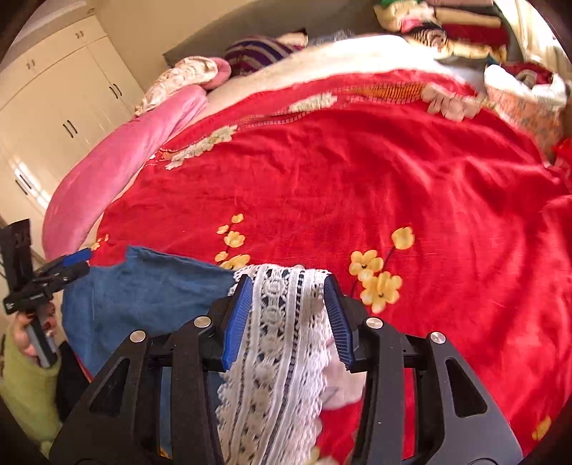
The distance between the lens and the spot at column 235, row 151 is 351 mm.
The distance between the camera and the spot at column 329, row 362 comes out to 124 mm.
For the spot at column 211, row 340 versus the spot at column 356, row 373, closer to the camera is the spot at column 211, row 340.
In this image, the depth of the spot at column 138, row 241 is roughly 314 mm.
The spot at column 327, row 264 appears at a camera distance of 162 mm.
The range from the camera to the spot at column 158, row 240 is 287 mm.
